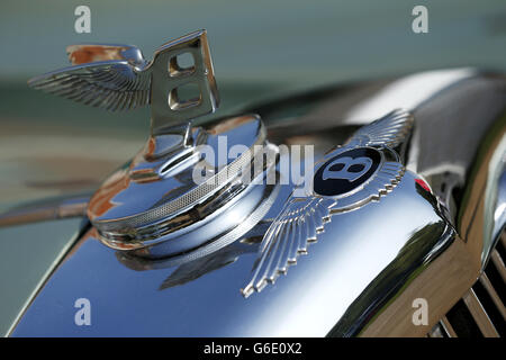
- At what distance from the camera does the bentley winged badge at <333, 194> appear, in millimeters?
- 368 mm
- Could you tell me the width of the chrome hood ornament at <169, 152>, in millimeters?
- 84 mm
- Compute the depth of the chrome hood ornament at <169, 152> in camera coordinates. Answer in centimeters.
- 39.1 cm
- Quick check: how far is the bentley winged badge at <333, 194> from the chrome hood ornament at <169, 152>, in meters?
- 0.078 m
